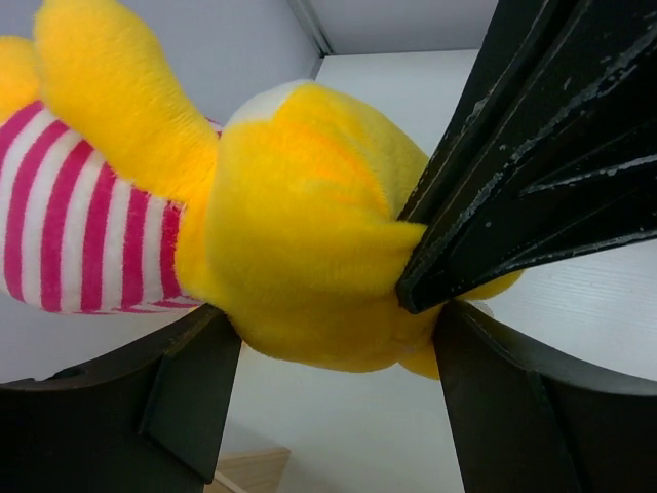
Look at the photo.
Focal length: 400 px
Depth estimate for point [527, 169], please. Use centimetres. Digits only. 7.8
what's the real distance point [608, 457] to point [527, 169]
Use centimetres. Digits only. 5.0
Based on this photo, what's the distance between point [277, 19] and point [40, 279] (centimetres)? Digits only. 84.8
how far away is point [613, 308] from the camera in this shot
Use centimetres. Digits only. 51.6
depth check: point [40, 279] beyond point [510, 392]? Reply YES or NO. YES
Which one is less deep in the scene, point [608, 457] or point [548, 237]? point [608, 457]
Depth of point [277, 19] from the viewer (centimetres)? Digits only. 81.7
